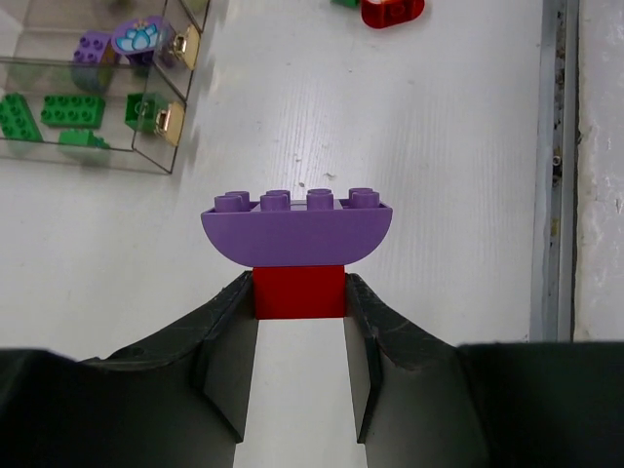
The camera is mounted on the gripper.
From this vantage point, how far off is the green brick @ column 143, row 107? Measure in meters. -> Maybe 0.324 m.
The purple lego @ column 319, row 229: how wide? Measure in meters. -> 0.024 m
So how long's the purple lego @ column 319, row 229? Measure in meters. -> 0.062 m end to end.
